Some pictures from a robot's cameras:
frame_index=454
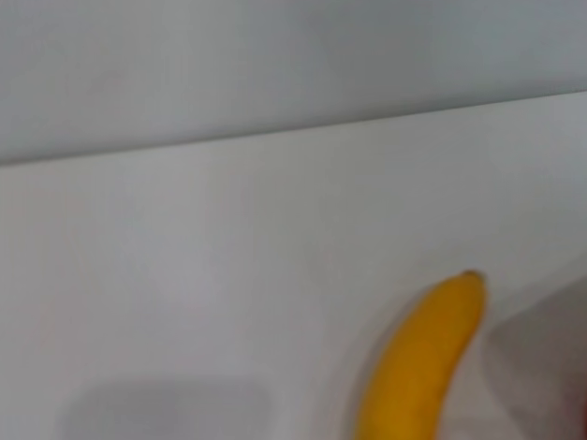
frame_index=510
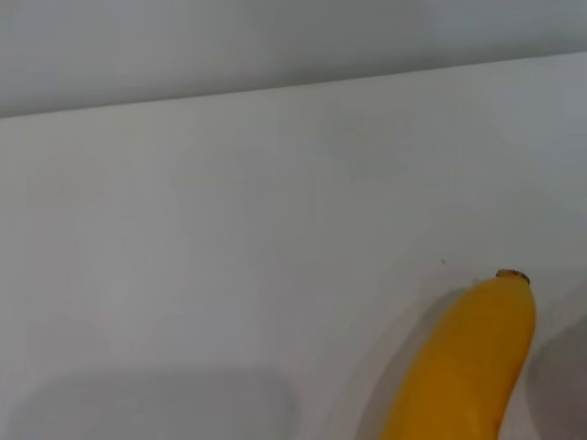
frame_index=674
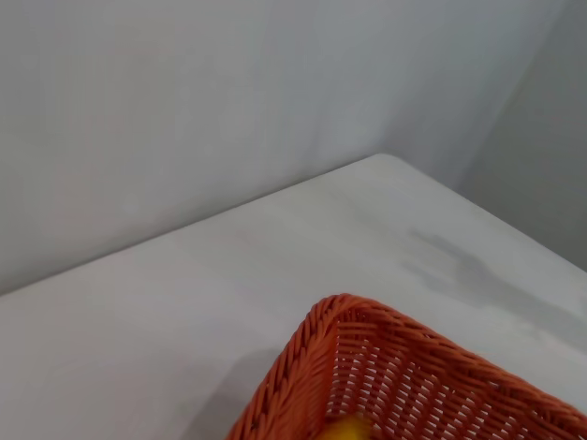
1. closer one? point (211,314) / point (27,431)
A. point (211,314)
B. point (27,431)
B
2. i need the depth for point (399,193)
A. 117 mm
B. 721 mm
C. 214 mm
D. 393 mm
B
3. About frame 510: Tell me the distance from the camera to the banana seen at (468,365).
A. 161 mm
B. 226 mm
B
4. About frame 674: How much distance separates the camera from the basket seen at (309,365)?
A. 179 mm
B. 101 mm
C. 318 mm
C
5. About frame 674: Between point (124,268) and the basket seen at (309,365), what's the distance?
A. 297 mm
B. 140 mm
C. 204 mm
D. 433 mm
C
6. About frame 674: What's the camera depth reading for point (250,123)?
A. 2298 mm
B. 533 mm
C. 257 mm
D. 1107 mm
B
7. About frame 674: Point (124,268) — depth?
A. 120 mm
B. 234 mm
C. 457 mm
C
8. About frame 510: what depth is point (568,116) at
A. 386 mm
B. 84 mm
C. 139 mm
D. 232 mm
A
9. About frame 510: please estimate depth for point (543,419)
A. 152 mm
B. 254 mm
B
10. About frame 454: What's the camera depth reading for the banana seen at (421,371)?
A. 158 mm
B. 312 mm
B
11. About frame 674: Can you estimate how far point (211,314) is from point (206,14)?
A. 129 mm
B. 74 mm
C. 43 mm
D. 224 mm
D
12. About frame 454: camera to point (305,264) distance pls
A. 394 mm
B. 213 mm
A
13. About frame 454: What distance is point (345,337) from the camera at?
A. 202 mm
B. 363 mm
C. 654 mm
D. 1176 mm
B
